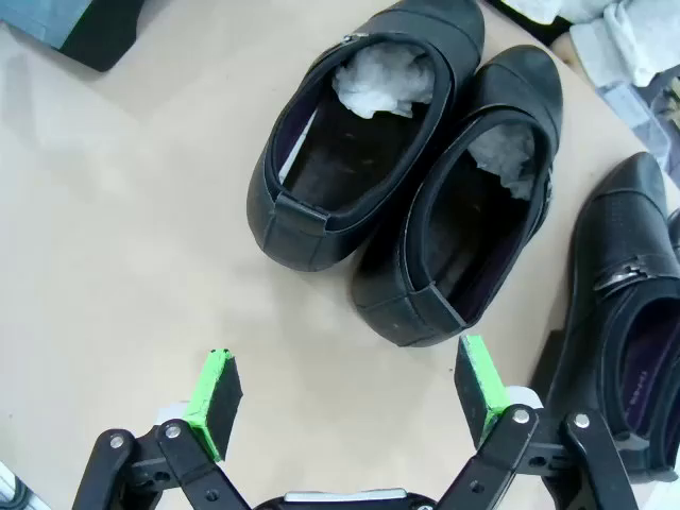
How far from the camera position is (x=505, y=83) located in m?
0.232

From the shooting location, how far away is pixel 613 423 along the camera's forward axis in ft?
0.580

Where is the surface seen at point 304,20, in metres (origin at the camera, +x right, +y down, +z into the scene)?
(-0.029, -0.196, 0.265)

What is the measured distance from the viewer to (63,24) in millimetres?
178

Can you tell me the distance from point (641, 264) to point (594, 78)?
0.251 metres

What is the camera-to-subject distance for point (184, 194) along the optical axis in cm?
24.3

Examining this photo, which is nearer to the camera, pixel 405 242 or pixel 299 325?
pixel 405 242

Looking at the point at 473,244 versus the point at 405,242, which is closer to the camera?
the point at 405,242

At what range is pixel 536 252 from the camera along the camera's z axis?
0.901 ft

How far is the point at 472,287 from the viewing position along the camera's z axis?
198mm

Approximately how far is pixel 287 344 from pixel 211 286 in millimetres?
62

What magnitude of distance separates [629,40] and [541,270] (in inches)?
10.69

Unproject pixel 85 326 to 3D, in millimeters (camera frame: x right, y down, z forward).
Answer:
(-178, 43, 225)

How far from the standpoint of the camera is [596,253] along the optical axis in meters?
0.245

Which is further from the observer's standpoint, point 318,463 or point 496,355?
point 496,355

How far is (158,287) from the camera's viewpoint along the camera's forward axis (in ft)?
0.773

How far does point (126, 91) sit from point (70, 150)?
0.062m

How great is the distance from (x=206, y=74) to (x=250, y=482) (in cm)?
29.5

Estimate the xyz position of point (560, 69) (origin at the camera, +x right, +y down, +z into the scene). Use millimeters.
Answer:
(211, -188, 294)

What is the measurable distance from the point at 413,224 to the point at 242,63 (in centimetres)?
19.1

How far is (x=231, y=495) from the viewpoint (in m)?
0.068
